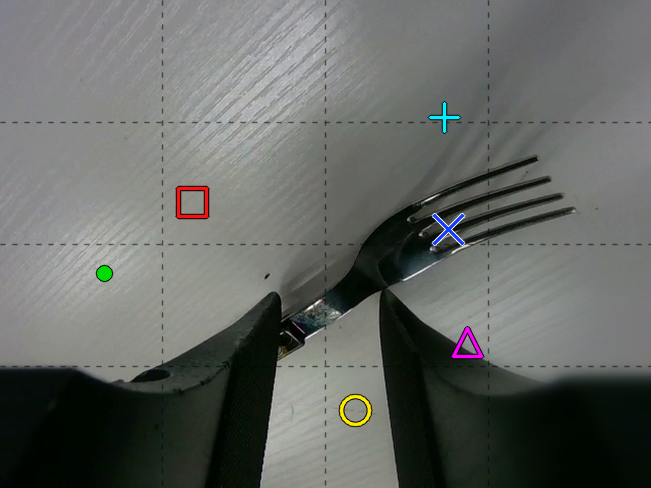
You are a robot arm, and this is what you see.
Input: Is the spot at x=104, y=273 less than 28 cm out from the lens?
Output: yes
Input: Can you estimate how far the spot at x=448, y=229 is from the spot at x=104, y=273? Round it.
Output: ~13 cm
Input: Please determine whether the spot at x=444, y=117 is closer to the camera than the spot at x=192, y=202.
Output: yes
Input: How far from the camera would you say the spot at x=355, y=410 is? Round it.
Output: ~18 cm
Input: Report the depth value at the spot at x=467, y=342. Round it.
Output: ~16 cm
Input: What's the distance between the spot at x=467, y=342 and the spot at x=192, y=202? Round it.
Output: ~12 cm
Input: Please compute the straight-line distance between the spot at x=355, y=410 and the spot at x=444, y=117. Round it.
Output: ~13 cm
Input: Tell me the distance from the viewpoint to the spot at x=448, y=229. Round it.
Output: ~13 cm
